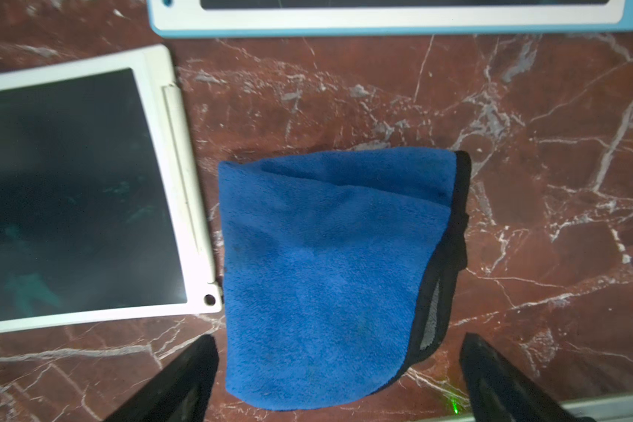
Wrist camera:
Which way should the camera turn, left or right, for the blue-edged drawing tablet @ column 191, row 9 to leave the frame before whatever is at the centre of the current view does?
right
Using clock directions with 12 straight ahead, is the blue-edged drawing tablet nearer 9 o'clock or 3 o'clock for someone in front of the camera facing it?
3 o'clock
